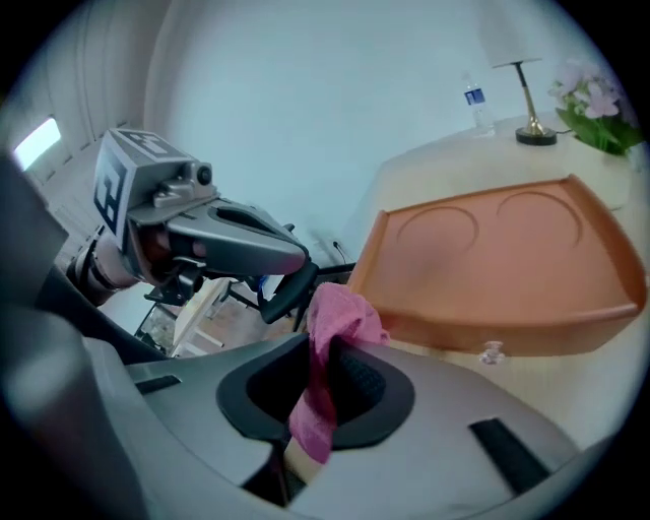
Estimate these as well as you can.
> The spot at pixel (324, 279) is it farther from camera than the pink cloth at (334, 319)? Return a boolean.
true
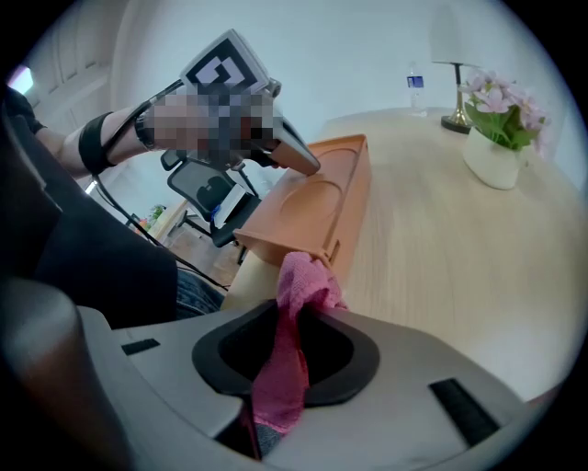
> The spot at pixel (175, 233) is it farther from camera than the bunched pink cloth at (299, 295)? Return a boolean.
true
